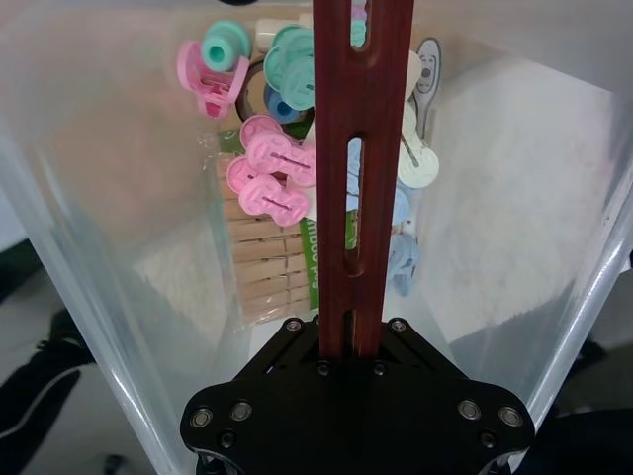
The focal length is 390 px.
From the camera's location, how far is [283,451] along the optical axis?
99mm

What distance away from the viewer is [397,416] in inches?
4.24

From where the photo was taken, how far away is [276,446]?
100mm

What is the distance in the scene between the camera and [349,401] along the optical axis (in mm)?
112

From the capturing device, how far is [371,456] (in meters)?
0.10

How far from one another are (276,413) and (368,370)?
32 mm

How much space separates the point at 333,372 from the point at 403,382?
21mm

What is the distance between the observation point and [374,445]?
0.328 feet

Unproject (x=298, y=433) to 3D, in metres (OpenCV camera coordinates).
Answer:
(-0.004, 0.052, 0.103)

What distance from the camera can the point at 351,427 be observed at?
10.5cm

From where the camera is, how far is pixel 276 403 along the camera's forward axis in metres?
0.11

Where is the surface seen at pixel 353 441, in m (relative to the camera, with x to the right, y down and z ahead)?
(0.010, 0.053, 0.101)

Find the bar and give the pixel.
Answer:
(351, 178)
